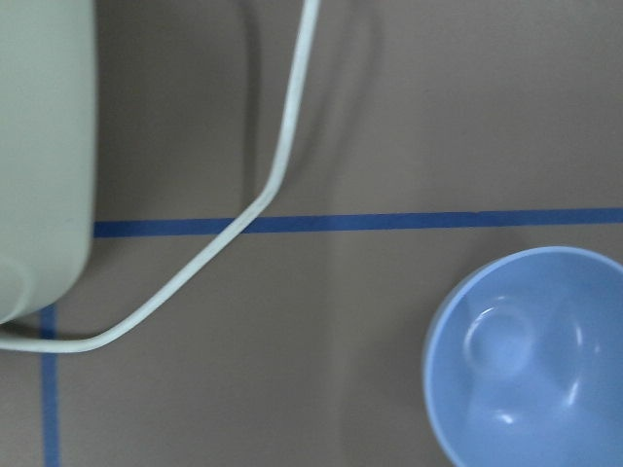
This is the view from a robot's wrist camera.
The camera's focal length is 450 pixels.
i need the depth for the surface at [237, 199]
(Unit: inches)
About 11.1 inches

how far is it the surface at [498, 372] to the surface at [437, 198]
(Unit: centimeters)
About 11.6 centimeters

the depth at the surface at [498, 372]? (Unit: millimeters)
About 285 millimeters

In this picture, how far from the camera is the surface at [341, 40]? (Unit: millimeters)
About 284 millimeters

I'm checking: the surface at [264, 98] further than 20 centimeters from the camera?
Yes

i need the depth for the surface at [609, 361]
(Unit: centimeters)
About 27.3 centimeters

